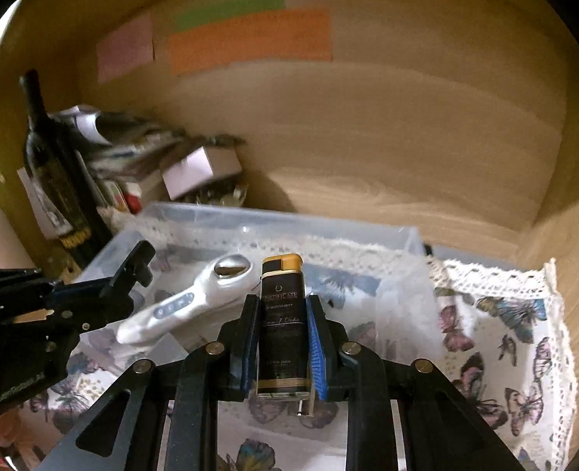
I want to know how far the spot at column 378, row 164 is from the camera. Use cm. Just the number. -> 25.8
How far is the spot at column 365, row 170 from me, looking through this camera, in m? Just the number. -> 0.266
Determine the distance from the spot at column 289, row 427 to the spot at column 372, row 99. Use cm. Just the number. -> 30.3
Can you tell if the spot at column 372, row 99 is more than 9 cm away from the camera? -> yes
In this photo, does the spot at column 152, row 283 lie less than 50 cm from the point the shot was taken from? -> yes
